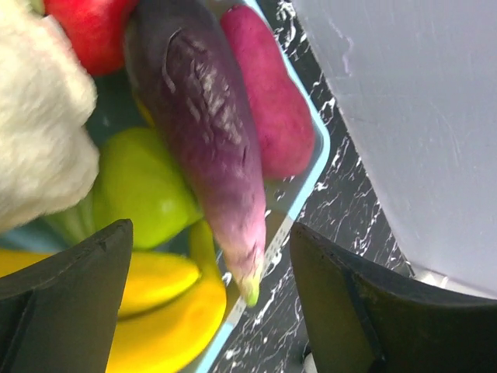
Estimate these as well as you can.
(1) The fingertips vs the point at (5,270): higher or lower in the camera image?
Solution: higher
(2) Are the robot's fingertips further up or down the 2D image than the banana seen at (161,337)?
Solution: up
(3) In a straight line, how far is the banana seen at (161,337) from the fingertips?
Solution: approx. 6 centimeters
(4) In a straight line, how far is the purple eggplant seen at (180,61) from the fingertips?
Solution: approx. 7 centimeters
